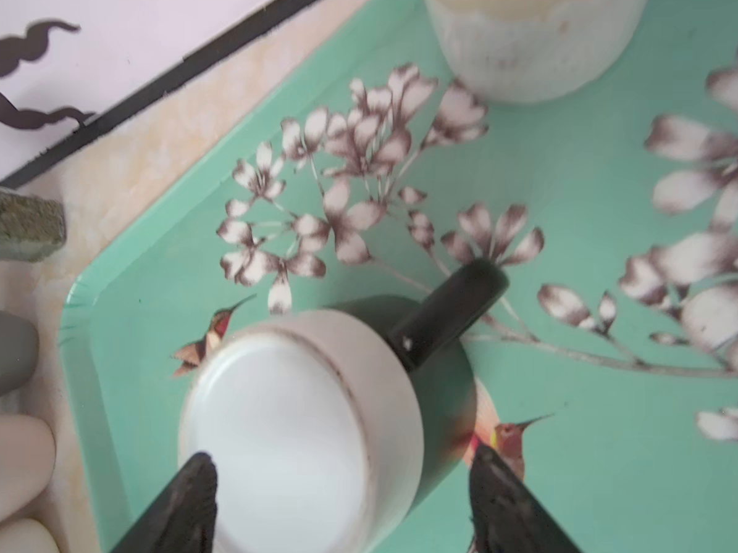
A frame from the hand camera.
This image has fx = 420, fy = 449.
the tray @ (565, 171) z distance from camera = 191 mm
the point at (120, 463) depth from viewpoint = 284 mm
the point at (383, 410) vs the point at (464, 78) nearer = the point at (383, 410)
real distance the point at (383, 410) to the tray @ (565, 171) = 136 mm
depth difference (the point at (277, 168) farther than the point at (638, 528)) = 74 mm
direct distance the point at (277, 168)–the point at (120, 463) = 217 mm
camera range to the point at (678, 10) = 178 mm
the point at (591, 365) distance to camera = 184 mm
